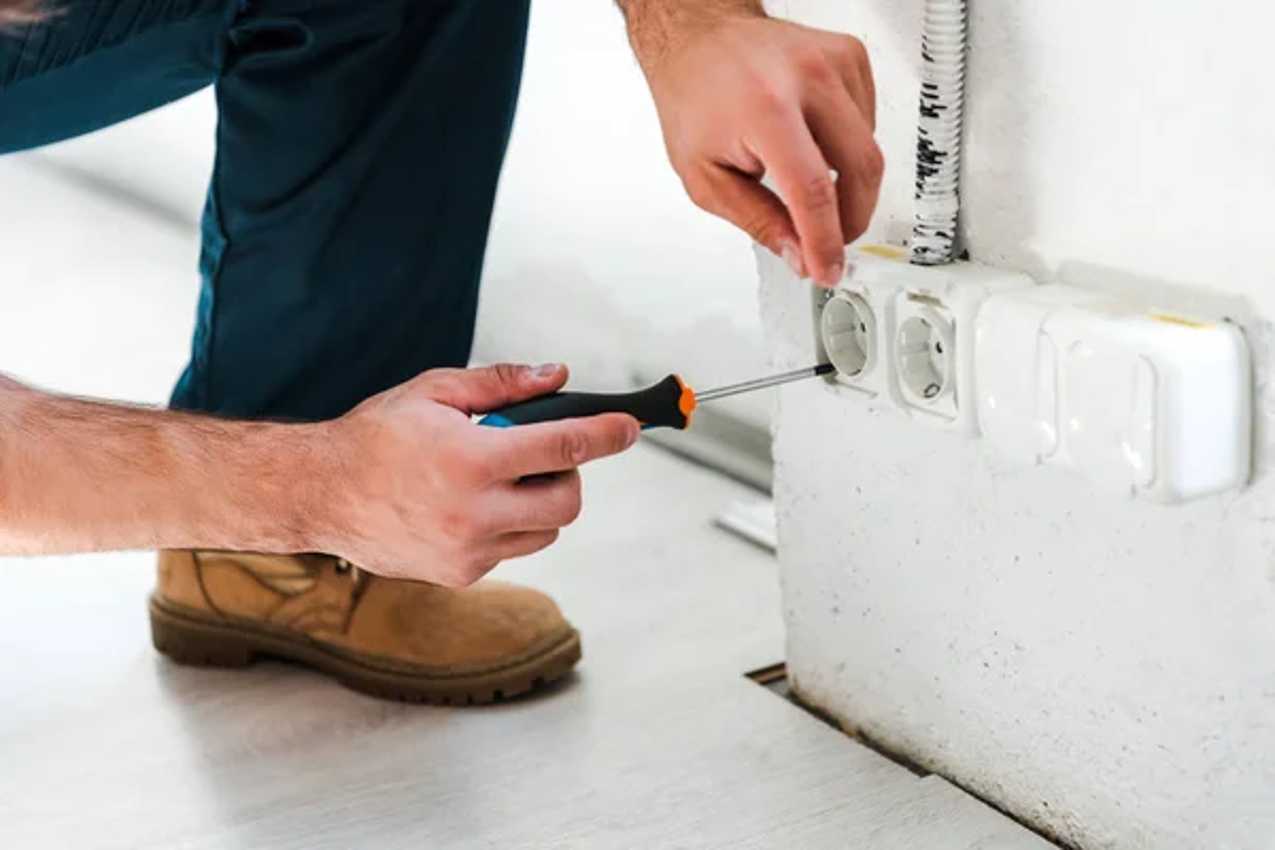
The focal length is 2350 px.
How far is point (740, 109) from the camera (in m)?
1.17
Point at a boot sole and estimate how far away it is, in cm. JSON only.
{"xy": [347, 666], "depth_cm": 154.3}
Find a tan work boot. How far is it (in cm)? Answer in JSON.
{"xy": [360, 627], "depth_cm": 154.2}
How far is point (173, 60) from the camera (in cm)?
150.9
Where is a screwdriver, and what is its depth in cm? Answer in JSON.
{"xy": [640, 402], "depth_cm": 120.2}
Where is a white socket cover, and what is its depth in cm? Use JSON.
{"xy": [1116, 392], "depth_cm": 111.4}
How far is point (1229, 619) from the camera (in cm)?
114.4
